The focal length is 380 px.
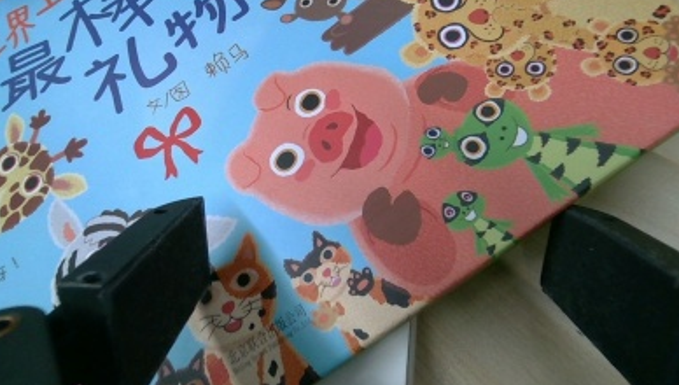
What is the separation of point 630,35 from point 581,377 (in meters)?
0.082

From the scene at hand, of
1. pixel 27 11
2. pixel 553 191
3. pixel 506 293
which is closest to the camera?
pixel 553 191

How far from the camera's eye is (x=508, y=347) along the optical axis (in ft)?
0.325

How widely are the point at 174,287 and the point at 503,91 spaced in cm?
8.6

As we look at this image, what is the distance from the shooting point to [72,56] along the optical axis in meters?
0.156

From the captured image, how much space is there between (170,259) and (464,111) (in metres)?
0.074

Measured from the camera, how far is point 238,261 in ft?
0.312

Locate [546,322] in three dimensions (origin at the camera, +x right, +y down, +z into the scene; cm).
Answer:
(5.4, 3.4, 10.0)

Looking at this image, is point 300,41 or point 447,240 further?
point 300,41

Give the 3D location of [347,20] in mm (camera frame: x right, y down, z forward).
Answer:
(2, -53, 115)

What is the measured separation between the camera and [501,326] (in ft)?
0.335

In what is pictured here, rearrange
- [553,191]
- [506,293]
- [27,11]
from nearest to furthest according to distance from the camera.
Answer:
[553,191]
[506,293]
[27,11]

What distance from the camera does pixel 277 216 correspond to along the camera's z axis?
96mm

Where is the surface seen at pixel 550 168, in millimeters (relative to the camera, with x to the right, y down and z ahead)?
(46, -5, 84)

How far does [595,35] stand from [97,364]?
12.2 centimetres

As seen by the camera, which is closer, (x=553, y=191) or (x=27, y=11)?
(x=553, y=191)

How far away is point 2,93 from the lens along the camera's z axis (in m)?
0.160

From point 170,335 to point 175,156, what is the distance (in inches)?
2.29

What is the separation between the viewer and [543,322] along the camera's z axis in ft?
0.327

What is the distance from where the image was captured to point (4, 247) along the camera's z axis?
11.9 cm

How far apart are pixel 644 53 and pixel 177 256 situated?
4.43 inches

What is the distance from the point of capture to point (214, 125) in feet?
0.371
